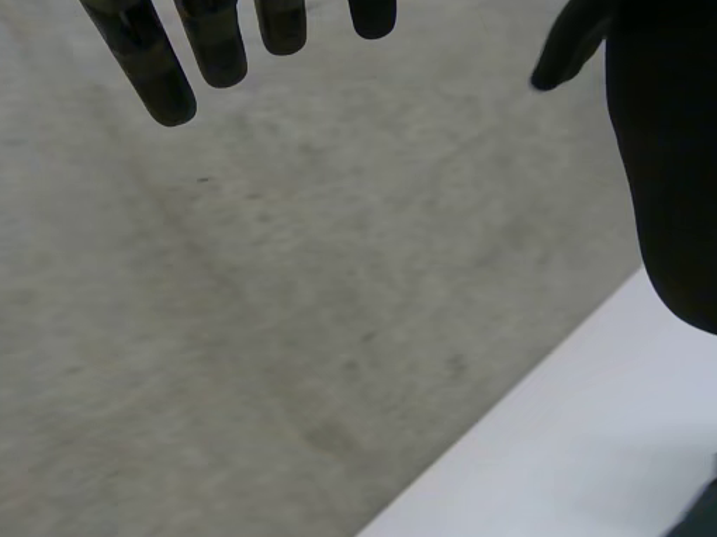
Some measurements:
- point (653, 477) observed depth: 39cm
- point (669, 492) depth: 37cm
- point (97, 370) range from camera: 57cm
- more distant of point (616, 200) / point (259, 419): Point (616, 200)
- sensor-to-point (409, 76) distance: 75cm
- spatial distance point (669, 492) to point (616, 200): 56cm
- measured depth of point (477, 121): 77cm
